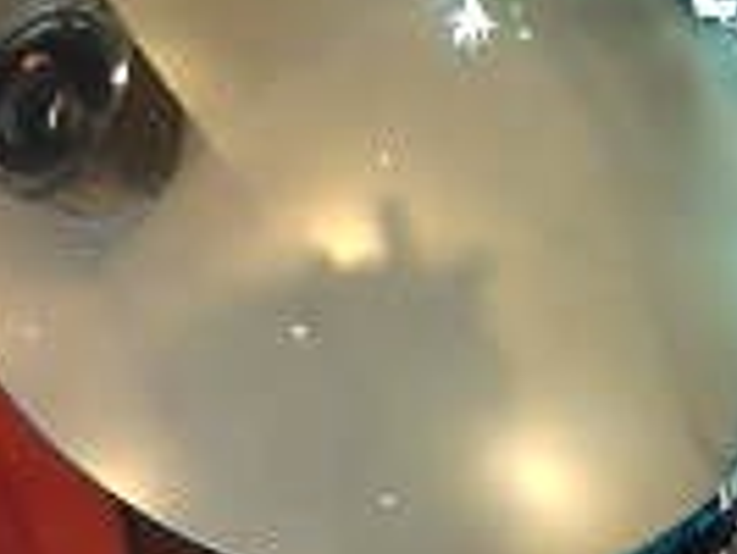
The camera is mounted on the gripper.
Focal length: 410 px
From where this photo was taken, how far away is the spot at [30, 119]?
14.7 cm.
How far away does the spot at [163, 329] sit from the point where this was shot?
25.0 cm.
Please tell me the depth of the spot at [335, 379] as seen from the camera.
25.9 cm.
